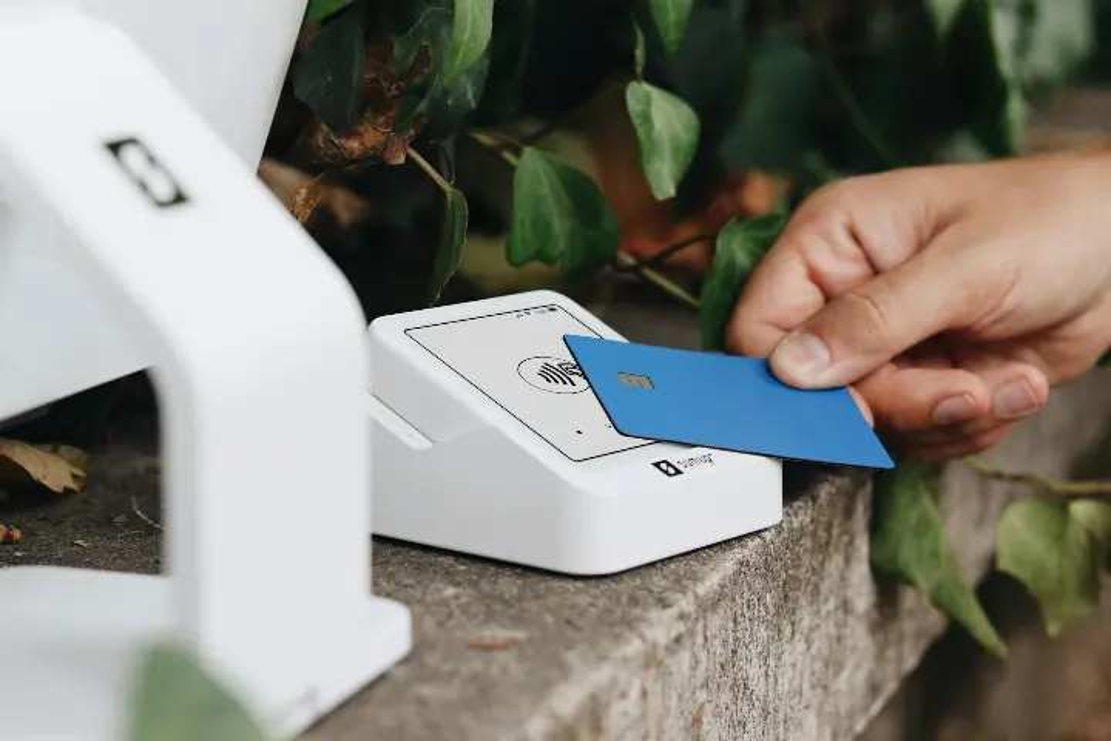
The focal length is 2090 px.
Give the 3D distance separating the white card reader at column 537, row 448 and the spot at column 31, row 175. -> about 174 millimeters
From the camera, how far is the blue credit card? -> about 608 millimeters
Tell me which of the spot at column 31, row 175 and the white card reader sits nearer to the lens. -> the spot at column 31, row 175
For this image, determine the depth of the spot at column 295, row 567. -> about 462 millimeters
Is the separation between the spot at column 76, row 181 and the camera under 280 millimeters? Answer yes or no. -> no
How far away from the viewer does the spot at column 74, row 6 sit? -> about 467 millimeters
